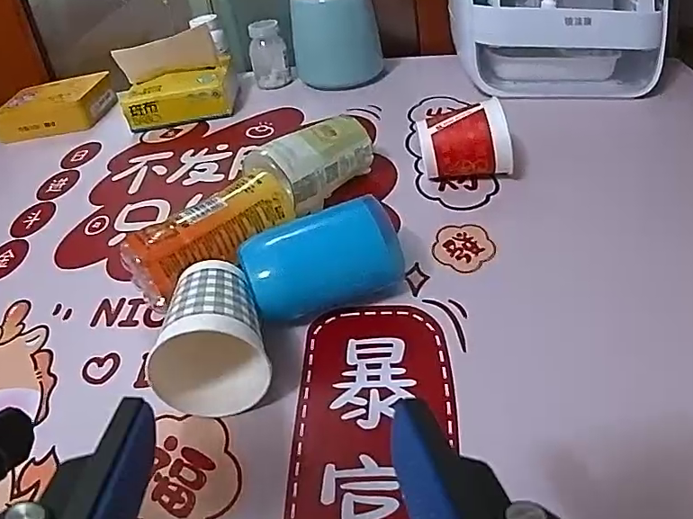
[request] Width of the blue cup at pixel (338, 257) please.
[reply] 6.4 cm
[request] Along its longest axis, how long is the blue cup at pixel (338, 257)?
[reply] 10.1 cm
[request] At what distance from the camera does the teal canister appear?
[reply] 60.0 cm
